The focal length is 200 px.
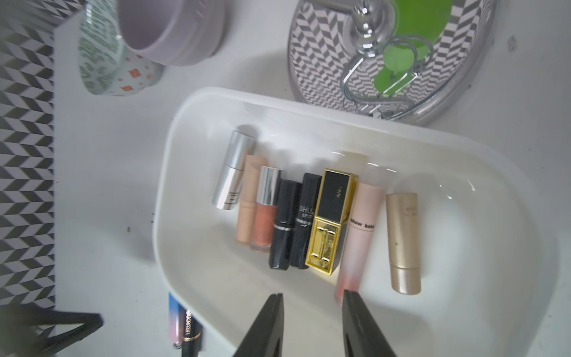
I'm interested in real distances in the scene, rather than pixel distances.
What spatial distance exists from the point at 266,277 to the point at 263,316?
0.14 metres

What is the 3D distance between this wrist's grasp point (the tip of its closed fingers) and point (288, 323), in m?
0.10

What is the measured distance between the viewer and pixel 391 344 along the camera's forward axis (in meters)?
0.15

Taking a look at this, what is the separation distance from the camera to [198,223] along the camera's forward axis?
0.21 meters

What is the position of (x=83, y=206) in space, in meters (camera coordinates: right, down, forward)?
(-0.418, 0.037, 0.385)

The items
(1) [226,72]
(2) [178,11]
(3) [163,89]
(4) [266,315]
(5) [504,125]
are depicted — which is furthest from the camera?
(3) [163,89]

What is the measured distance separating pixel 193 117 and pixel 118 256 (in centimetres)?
30.6

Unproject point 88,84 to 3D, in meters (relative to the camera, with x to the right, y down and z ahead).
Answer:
(-0.277, -0.125, 0.261)

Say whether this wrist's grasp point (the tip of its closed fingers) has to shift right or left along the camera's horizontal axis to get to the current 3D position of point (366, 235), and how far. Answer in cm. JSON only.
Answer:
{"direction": "right", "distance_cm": 4.5}

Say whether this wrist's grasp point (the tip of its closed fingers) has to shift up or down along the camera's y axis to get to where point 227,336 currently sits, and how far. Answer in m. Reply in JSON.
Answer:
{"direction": "down", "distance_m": 0.053}

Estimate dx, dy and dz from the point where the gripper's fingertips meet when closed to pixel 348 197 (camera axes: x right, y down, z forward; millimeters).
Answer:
(33, -43, 58)

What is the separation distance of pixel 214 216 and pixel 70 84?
18.56 inches

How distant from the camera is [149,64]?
0.816ft

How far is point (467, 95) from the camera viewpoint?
0.14 metres

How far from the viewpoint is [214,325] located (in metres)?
0.15

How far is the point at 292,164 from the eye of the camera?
19.1cm

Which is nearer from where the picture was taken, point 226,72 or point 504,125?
point 504,125

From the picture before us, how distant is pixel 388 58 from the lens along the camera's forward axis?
0.14 metres

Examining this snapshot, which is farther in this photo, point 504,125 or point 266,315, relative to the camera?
point 504,125

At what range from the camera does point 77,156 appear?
0.40 m

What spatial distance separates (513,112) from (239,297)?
0.24 meters

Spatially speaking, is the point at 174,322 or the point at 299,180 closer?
the point at 299,180

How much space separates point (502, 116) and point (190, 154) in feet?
0.79

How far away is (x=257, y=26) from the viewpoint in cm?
20.7

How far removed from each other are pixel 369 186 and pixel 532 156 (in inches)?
3.76

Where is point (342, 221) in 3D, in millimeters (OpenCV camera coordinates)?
(33, 25, 151)

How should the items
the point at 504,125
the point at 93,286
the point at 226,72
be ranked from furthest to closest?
the point at 93,286, the point at 226,72, the point at 504,125
